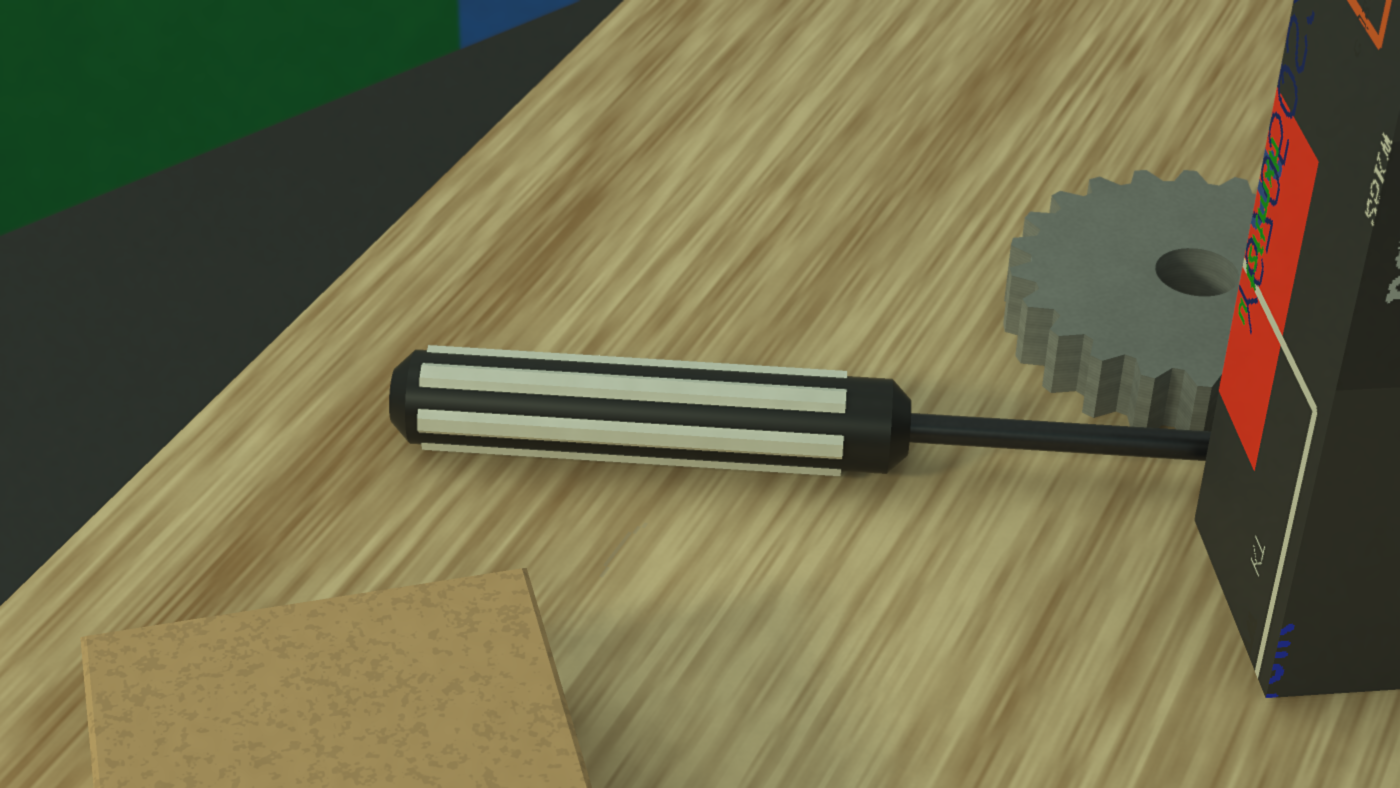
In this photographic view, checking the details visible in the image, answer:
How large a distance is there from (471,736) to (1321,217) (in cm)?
12.4

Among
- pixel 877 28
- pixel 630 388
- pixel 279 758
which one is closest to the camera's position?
pixel 279 758

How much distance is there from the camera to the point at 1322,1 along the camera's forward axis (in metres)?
0.309

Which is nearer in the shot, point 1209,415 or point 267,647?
point 267,647

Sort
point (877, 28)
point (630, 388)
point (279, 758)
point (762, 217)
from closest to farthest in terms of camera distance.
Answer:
point (279, 758) → point (630, 388) → point (762, 217) → point (877, 28)

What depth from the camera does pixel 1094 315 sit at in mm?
396

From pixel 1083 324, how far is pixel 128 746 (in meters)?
0.168

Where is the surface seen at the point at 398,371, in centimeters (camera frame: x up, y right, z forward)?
(0.3, -4.6, 37.8)

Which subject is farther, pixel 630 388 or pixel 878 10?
pixel 878 10

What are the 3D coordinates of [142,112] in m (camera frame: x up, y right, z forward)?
(0.172, -0.340, 1.521)

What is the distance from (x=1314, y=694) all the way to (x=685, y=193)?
0.151m

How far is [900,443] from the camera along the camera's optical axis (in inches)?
14.70

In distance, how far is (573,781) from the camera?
0.981 ft

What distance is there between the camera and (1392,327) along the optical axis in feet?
1.003

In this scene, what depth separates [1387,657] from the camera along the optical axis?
342mm

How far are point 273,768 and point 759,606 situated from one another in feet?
0.279

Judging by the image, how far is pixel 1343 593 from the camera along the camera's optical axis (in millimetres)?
333

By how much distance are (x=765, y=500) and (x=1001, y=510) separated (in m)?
0.036

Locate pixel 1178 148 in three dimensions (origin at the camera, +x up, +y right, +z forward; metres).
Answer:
(0.045, 0.088, 0.456)

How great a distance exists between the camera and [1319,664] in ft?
1.120

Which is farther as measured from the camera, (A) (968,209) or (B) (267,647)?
(A) (968,209)

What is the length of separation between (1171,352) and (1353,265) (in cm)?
8.7

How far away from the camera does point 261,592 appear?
35.8cm
